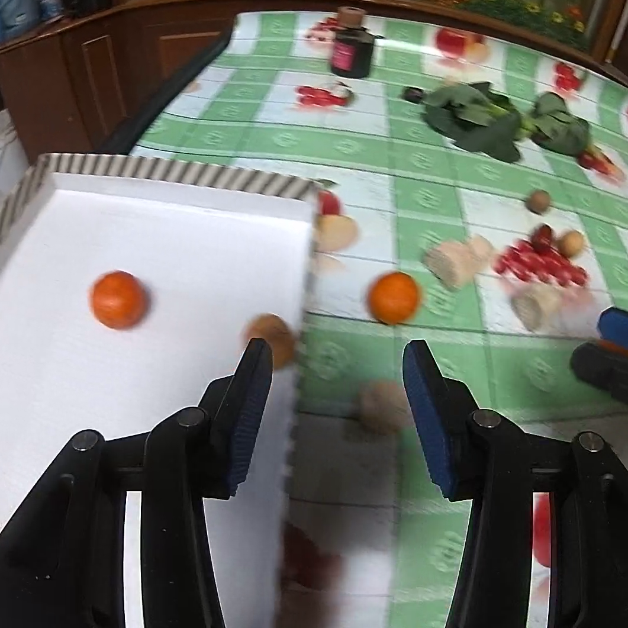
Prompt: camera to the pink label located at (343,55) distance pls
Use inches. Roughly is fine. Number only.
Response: 16

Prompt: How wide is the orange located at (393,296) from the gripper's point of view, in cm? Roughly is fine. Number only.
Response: 3

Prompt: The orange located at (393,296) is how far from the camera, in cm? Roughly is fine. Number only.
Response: 20

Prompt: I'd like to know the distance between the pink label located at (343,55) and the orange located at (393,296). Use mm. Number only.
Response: 345

